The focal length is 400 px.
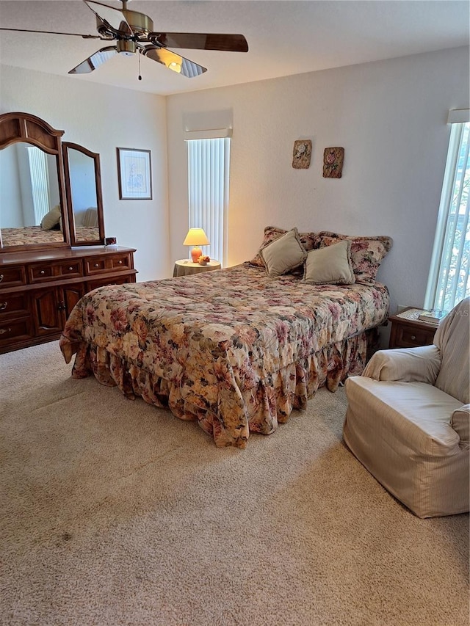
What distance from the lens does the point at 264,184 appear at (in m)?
4.43

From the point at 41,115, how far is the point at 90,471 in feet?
11.9

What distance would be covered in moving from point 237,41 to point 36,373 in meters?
2.81

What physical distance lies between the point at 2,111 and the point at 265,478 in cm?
401

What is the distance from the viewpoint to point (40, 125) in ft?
12.8

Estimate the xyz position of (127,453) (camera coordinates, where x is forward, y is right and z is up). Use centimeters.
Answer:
(233, -63, -82)

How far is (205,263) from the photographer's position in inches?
184

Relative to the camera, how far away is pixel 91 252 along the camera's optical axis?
4.20 m

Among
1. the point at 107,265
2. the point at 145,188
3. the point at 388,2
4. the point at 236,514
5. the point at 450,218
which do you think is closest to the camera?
the point at 236,514

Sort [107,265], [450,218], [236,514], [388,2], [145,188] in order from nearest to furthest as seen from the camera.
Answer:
[236,514]
[388,2]
[450,218]
[107,265]
[145,188]

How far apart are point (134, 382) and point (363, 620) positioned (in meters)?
1.94

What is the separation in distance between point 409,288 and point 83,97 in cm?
392

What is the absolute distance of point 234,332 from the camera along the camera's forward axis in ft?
7.65

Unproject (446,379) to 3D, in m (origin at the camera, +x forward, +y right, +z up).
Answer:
(2.33, 1.24, -0.39)

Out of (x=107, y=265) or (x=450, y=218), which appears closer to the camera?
(x=450, y=218)

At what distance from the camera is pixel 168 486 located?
2086 millimetres

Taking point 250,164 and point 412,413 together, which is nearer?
point 412,413

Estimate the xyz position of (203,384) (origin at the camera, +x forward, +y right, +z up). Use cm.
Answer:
(233, -18, -42)

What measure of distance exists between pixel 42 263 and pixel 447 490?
11.9 ft

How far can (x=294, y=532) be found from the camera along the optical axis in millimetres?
1823

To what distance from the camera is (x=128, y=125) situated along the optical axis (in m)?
4.82

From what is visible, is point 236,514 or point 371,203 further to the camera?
point 371,203

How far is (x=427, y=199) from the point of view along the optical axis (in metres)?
3.33
